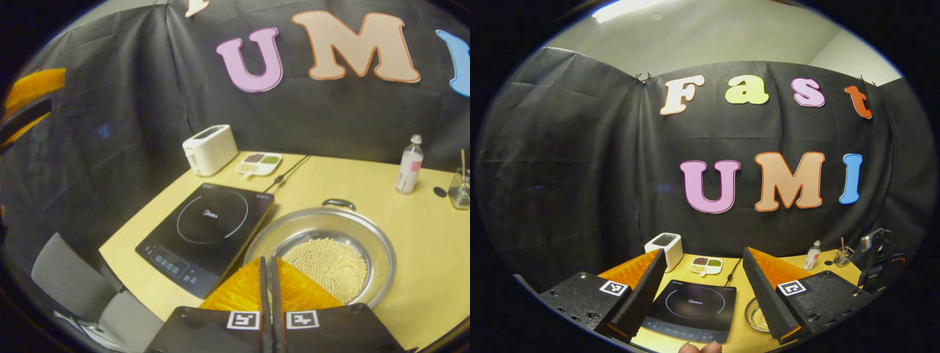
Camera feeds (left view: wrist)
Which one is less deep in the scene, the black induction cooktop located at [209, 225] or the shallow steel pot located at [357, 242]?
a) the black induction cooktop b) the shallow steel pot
b
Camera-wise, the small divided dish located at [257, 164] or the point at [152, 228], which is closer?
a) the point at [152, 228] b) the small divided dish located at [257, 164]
a
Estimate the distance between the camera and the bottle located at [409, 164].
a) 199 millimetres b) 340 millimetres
b
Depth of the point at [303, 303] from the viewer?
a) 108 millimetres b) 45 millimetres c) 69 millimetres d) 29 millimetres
c
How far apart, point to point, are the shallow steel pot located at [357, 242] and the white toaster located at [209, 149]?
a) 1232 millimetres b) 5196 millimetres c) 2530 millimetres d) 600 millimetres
d
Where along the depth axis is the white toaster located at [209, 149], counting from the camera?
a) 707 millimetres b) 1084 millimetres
a
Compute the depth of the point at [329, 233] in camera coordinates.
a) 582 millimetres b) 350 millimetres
b
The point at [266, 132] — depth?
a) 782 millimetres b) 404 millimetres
a
